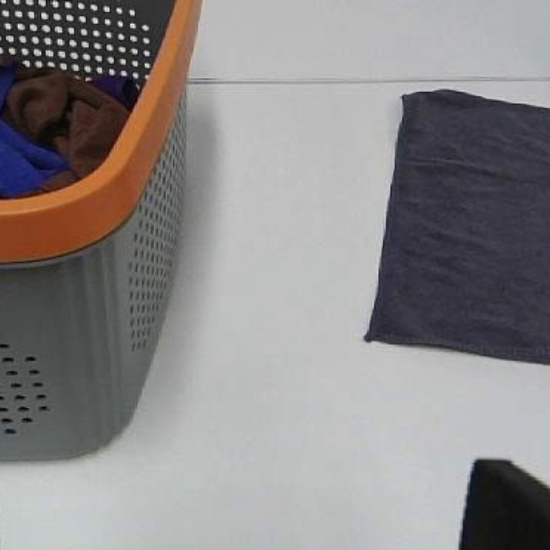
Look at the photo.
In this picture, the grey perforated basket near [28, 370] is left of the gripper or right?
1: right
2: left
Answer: 2
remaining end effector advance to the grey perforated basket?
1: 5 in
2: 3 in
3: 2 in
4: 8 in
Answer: 4
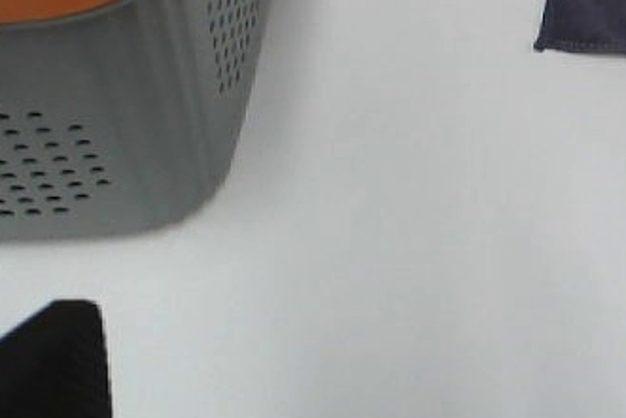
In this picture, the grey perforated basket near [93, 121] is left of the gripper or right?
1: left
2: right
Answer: 1
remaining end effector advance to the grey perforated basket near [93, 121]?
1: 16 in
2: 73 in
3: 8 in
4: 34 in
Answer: 3
